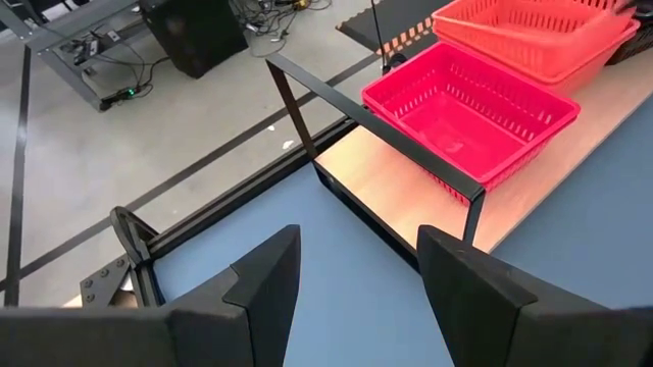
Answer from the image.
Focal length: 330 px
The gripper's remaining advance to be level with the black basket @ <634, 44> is 27 centimetres.
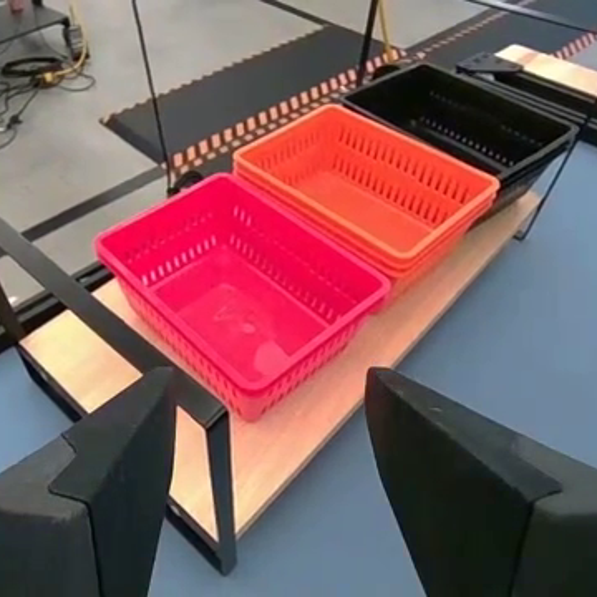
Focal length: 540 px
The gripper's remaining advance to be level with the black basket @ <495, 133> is 39 centimetres.
